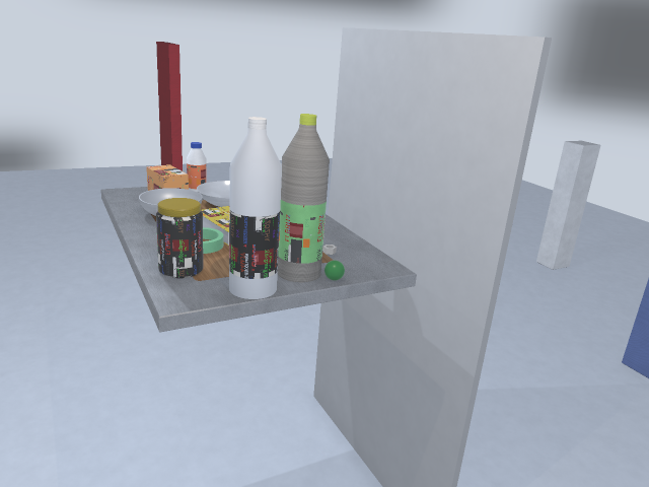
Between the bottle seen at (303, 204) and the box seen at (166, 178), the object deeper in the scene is the box.
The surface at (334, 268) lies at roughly 102 centimetres from the camera.
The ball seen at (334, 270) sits 102 centimetres from the camera.
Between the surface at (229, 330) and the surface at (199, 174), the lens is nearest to the surface at (199, 174).
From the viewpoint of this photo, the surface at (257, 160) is 87 centimetres away.
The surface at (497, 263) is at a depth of 120 centimetres.
